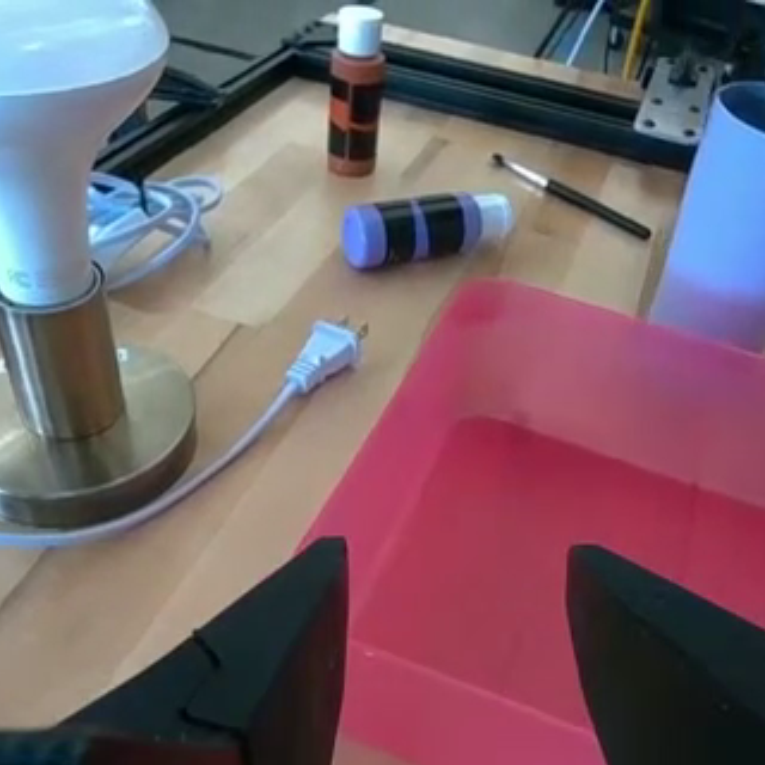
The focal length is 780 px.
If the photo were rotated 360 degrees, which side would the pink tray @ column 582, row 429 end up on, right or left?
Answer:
right
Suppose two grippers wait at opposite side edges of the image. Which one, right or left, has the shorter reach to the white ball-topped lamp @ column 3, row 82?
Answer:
left
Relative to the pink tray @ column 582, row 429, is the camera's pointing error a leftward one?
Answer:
yes
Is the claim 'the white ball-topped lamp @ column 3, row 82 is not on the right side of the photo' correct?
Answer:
yes
